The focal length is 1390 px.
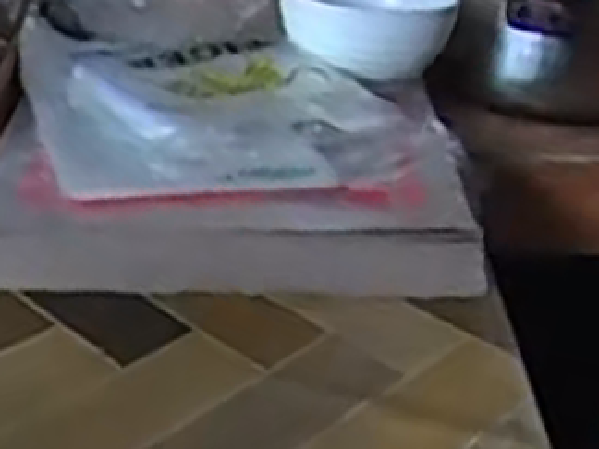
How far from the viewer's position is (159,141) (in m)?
0.83

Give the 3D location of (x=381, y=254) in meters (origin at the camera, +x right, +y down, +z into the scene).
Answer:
(0.044, 0.016, 0.742)

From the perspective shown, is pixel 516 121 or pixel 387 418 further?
pixel 516 121

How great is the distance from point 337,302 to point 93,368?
0.14m

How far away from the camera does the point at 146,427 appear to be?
610 millimetres

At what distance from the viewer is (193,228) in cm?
75.7

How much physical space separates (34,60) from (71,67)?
0.091 ft

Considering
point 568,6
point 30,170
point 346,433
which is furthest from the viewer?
point 568,6

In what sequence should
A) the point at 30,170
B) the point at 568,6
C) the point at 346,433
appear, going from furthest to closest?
the point at 568,6, the point at 30,170, the point at 346,433

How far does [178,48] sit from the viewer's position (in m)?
0.96

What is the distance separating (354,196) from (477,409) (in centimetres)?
19.1

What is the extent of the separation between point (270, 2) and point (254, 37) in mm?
35

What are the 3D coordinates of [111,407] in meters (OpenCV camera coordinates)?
(-0.084, 0.082, 0.628)

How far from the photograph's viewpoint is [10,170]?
2.648ft

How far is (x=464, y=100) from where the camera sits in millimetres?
1028

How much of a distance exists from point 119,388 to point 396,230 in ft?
0.60

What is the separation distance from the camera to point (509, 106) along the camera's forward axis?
3.360 feet

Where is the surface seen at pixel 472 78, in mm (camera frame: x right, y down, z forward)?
(127, -107, 1015)

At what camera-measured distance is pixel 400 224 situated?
0.75 meters

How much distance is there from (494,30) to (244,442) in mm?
467

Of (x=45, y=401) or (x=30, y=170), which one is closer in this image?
(x=45, y=401)

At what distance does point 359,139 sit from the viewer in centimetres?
84.7
